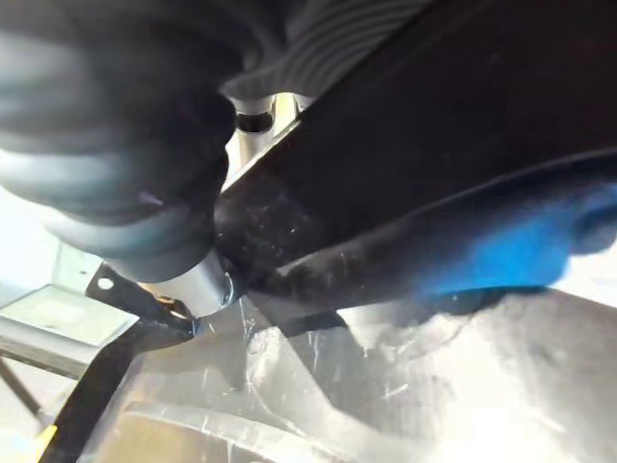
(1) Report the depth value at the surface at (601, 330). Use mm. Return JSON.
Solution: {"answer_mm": 99}
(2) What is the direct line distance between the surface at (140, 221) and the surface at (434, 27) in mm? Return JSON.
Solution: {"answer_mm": 107}
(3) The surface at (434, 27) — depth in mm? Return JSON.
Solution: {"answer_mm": 107}
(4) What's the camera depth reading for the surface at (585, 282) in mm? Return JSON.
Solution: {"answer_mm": 100}
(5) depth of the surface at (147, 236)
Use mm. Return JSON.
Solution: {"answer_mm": 77}
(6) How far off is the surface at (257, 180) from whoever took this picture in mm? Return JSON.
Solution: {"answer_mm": 125}
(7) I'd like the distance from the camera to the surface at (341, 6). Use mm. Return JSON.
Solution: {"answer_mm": 79}
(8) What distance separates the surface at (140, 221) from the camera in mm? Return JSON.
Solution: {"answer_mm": 73}
